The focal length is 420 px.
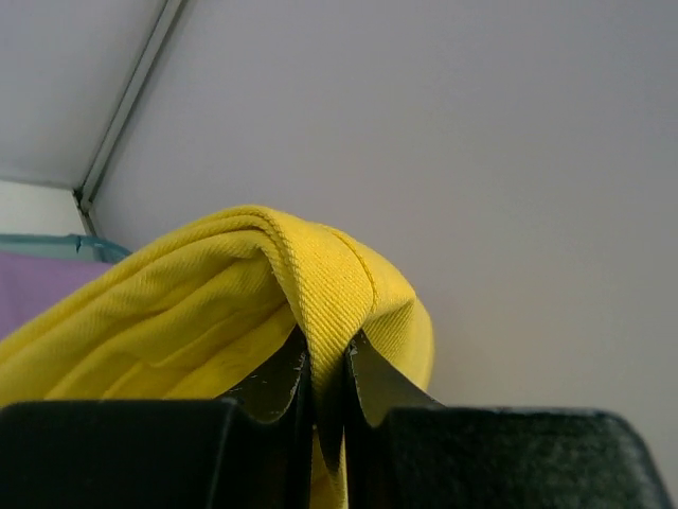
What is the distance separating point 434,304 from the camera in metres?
0.343

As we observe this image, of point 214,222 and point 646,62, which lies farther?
point 646,62

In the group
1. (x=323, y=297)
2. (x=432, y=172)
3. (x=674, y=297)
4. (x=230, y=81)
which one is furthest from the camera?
(x=230, y=81)

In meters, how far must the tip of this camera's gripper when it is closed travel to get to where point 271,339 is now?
0.023

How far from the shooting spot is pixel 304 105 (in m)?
0.440

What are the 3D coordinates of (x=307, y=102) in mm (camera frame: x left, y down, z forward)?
(33, -164, 437)

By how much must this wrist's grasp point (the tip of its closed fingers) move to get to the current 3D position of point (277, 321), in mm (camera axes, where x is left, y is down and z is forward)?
(19, 3, 3)

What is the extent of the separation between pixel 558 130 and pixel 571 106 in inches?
0.69

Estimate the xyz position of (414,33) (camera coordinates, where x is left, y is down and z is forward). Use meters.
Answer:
(-0.067, -0.198, 0.363)

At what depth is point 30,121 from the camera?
0.599 m

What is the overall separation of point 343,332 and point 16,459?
0.276ft

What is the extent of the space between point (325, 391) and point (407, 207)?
299 millimetres

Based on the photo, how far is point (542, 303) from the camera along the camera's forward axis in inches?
11.55

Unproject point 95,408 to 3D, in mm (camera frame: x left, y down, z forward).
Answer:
(20, 12, 34)

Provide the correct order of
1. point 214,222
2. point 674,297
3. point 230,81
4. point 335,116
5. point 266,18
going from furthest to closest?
1. point 230,81
2. point 266,18
3. point 335,116
4. point 674,297
5. point 214,222

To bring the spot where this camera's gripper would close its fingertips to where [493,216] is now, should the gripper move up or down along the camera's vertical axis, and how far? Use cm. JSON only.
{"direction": "up", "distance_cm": 5.2}

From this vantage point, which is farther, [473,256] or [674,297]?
[473,256]

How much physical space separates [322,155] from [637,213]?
27.4 centimetres

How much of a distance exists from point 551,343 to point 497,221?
96mm

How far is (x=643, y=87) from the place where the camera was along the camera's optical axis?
0.261 meters

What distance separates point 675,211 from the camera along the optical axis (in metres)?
0.250

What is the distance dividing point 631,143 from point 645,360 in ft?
0.451

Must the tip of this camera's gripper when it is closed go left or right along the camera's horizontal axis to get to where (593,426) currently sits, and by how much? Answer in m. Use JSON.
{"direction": "right", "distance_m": 0.024}

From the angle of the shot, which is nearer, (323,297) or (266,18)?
(323,297)

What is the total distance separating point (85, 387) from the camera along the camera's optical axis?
6.25 inches

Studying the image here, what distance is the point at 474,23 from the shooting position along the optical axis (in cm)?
33.0

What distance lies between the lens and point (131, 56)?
60.9 cm
